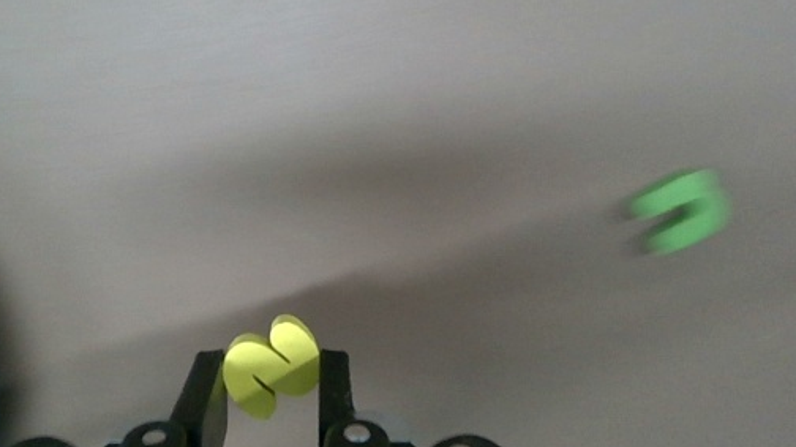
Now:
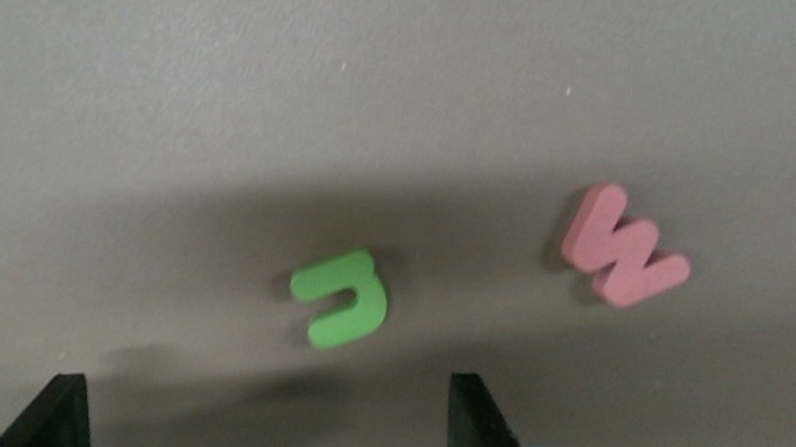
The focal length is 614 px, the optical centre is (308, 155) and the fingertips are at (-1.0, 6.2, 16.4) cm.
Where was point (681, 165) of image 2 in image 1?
out of view
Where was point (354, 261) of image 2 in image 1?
[692, 180]
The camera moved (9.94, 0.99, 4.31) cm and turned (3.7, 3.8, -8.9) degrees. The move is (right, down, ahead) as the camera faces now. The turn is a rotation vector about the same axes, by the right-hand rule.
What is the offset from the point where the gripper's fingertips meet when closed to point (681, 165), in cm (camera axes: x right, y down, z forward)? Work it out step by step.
In image 1: out of view, so can't triangulate
Depth ≈ 17.6 cm
Right of the camera = (x − centre x) × depth ÷ focal length = (681 − 308) × 17.6 ÷ 614 = 10.7 cm
Down from the camera = (y − centre y) × depth ÷ focal length = (165 − 155) × 17.6 ÷ 614 = 0.3 cm
From the fingertips = (right, down, depth) − fingertips = (10.7, 0.3, 17.6) − (-1.0, 6.2, 16.4) = (11.7, -5.9, 1.2) cm
Would the fingertips close on that exact spot? no
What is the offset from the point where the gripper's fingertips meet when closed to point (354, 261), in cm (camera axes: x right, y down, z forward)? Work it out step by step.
In image 1: (692, 180)
Lens distortion: small
Corrected for the turn = (692, 180) rotated by (-3.7, -3.8, 8.9) degrees = (629, 272)
Shift in x = 629 − 354 = 275 px
Pixels from centre = 629 − 308 = 321 px
Depth = (focal length × move right − pixels from centre × move ahead) ÷ shift = (614 × 9.94 − 321 × 4.31) ÷ 275 = (6103.16 − 1383.51) ÷ 275 = 4719.65 ÷ 275 = 17.2 cm
Right of the camera = (x − centre x) × depth ÷ focal length = (354 − 308) × 17.2 ÷ 614 = 1.3 cm
Down from the camera = (y − centre y) × depth ÷ focal length = (261 − 155) × 17.2 ÷ 614 = 3.0 cm
From the fingertips = (right, down, depth) − fingertips = (1.3, 3.0, 17.2) − (-1.0, 6.2, 16.4) = (2.3, -3.2, 0.8) cm
Would the fingertips close on that exact spot? no
